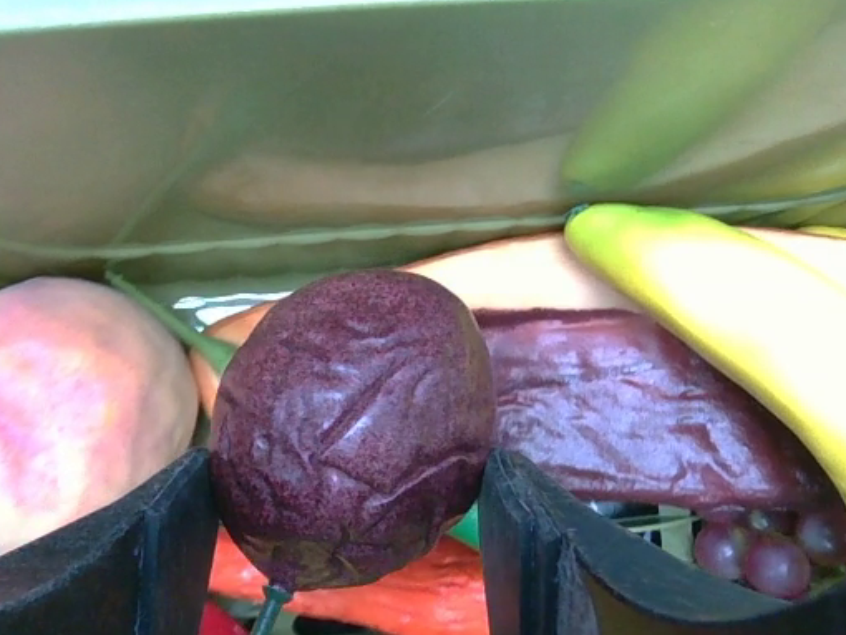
- To grasp the dark purple wrinkled fruit located at (354, 415), what opening width is needed?
- 2.1 inches
- Distance, the banana located at (765, 357) to the dark purple wrinkled fruit located at (354, 415)?
- 4.0 inches
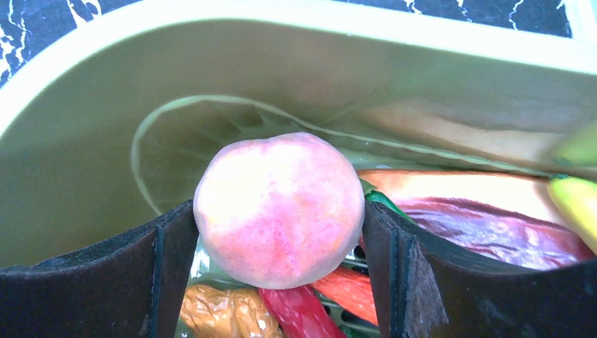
- To grasp the pink peach located at (279, 207), what opening width is needed?
- 2.8 inches
- Distance, the pink peach located at (279, 207) to the bin located at (84, 141)?
- 2.7 inches
